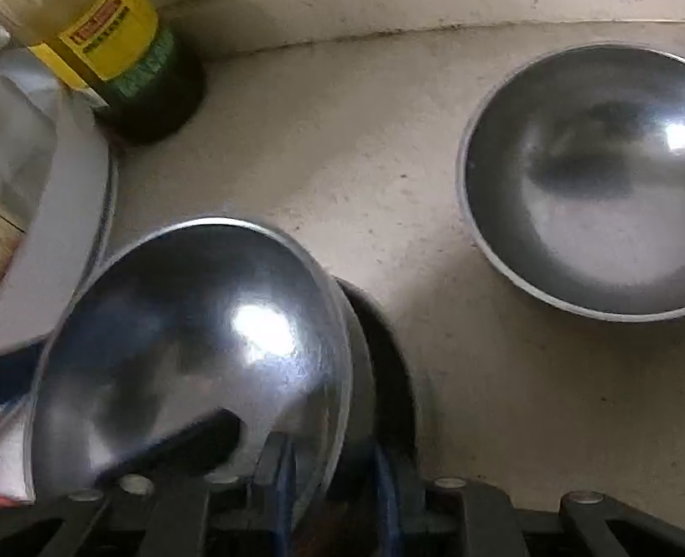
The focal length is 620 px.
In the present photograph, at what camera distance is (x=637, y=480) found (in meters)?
0.19

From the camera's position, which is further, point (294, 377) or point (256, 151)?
point (256, 151)

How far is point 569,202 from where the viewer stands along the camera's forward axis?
0.22 metres

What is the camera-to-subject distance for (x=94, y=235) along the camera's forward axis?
0.32 m

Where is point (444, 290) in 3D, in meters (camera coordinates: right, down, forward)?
(0.042, 0.005, 0.253)

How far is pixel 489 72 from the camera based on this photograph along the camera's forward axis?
0.30 meters

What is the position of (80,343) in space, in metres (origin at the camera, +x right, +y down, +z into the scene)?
(-0.078, 0.019, 0.174)

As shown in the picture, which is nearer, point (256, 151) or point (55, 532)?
point (55, 532)

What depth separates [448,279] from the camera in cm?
25.5

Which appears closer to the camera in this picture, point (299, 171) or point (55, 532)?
point (55, 532)

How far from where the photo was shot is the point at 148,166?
358 mm

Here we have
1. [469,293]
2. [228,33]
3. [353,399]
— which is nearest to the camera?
[353,399]

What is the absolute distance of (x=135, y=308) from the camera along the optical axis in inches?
7.09

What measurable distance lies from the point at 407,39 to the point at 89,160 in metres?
0.19

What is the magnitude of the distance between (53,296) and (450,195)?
0.664 ft

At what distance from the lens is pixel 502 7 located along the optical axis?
297 mm

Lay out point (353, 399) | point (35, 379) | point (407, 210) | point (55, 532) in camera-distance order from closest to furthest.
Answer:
point (55, 532) < point (353, 399) < point (35, 379) < point (407, 210)

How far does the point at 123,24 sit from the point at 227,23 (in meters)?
0.07

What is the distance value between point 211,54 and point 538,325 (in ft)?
0.88

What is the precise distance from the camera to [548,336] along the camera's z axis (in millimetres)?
227

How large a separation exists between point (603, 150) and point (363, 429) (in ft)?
0.50

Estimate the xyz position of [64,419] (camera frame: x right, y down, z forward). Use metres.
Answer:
(-0.082, 0.041, 0.169)

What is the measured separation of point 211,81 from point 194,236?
234 mm
